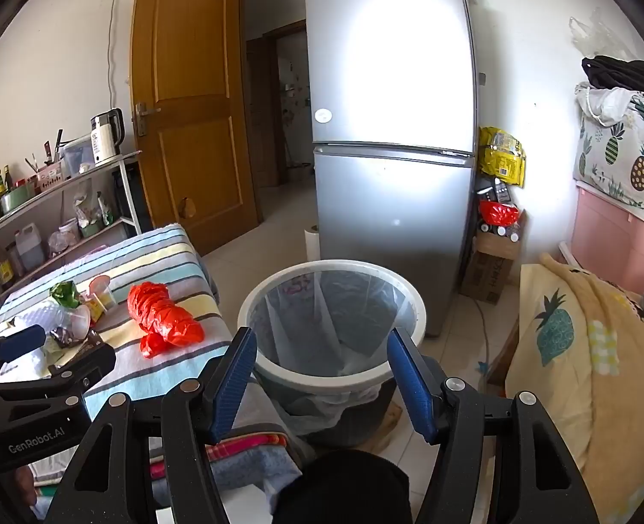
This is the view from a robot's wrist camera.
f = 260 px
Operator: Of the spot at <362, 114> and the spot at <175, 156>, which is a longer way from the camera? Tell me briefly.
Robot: The spot at <175, 156> sits farther back.
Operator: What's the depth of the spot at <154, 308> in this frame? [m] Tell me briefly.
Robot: It's 0.215 m away.
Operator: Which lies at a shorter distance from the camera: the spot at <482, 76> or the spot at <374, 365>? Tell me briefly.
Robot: Closer: the spot at <374, 365>
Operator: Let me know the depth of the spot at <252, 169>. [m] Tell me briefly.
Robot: Around 1.736 m.
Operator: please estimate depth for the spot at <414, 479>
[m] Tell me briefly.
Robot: The spot at <414, 479> sits about 0.447 m away.
